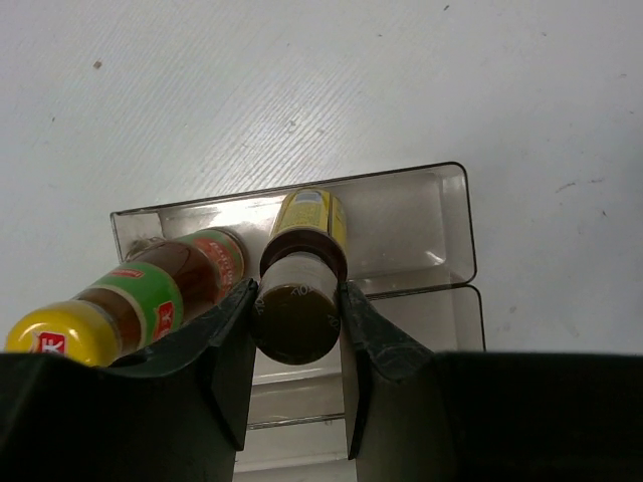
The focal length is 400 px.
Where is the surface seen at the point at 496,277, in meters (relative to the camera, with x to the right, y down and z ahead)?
(0.144, 0.026, 0.310)

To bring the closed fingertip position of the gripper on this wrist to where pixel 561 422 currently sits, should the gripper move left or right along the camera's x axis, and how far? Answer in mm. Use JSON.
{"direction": "right", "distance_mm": 24}

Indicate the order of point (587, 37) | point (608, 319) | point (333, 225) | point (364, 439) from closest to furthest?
point (364, 439)
point (333, 225)
point (587, 37)
point (608, 319)

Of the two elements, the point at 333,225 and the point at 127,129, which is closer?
the point at 333,225

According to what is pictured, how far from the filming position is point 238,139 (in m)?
0.306

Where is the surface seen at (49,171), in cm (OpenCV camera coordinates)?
(-21.3, -5.9, 31.5)

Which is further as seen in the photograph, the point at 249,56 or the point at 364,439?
the point at 249,56

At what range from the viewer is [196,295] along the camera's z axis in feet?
0.678

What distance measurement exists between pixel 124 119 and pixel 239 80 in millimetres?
96

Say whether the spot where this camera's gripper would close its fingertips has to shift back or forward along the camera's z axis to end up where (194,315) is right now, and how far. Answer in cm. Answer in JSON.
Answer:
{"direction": "forward", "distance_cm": 5.9}

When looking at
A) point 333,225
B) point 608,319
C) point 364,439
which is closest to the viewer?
point 364,439

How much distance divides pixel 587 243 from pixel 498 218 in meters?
0.072

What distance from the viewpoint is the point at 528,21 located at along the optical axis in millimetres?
285

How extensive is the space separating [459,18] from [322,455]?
36.4 cm

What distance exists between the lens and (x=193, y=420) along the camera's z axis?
0.072 m

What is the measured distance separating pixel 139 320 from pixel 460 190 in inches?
9.62

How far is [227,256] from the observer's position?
0.264 meters

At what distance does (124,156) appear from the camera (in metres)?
0.311

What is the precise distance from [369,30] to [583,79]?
0.532ft

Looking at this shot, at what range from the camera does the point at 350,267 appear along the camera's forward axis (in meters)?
0.314

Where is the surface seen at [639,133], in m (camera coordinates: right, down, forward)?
(0.243, -0.083, 0.291)

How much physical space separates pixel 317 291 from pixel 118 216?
0.619 feet

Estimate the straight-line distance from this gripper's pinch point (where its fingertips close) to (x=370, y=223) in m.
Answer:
0.170

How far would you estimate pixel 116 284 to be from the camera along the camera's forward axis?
16.2cm

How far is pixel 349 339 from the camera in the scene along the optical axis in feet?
0.354

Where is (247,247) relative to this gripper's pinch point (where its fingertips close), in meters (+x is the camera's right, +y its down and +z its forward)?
(-0.048, -0.014, 0.166)
